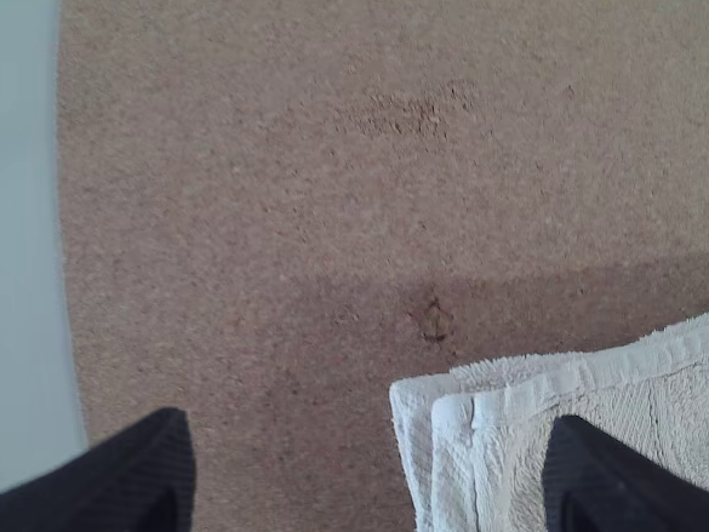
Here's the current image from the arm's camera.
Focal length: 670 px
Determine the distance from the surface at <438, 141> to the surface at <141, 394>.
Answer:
130 millimeters
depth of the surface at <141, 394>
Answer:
202 millimeters
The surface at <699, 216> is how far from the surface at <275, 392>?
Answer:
172 millimeters
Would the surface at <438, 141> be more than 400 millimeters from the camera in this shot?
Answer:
nope
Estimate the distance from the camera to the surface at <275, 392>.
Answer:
205 millimeters
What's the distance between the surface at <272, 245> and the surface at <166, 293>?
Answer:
38 millimeters
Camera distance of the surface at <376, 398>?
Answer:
207 millimeters
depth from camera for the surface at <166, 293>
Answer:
209 millimeters
